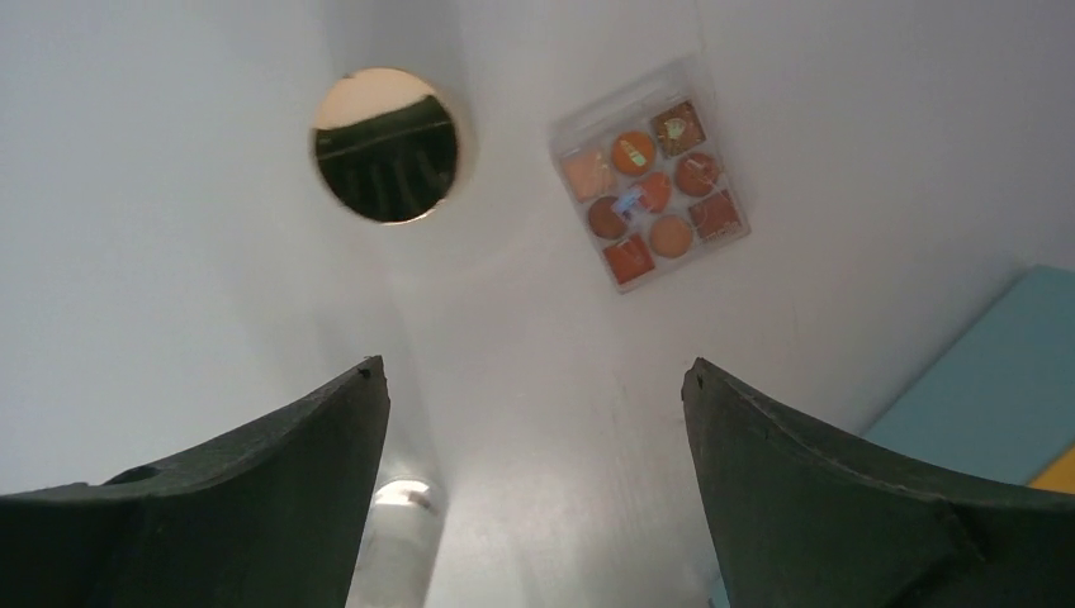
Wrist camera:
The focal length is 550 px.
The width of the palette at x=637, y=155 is 6.7cm.
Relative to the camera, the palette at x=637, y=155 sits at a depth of 23.9cm.
